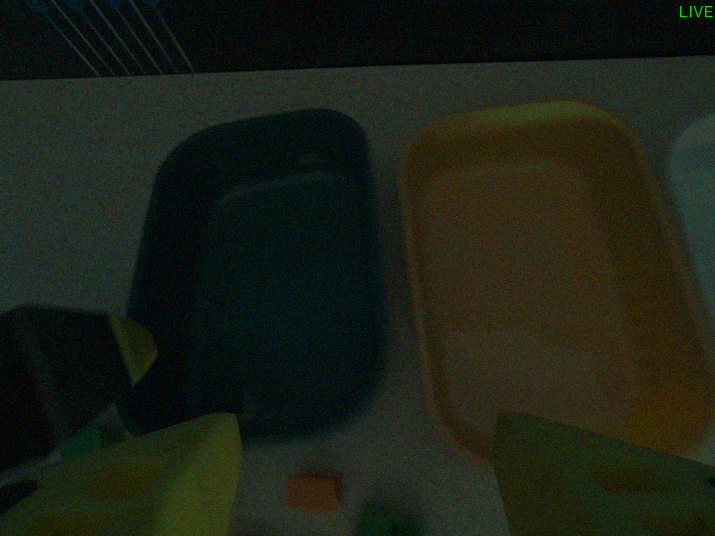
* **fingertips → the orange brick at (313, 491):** 21 centimeters
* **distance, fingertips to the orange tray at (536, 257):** 28 centimeters
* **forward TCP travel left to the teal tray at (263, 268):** 26 centimeters
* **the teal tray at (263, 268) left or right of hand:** Left
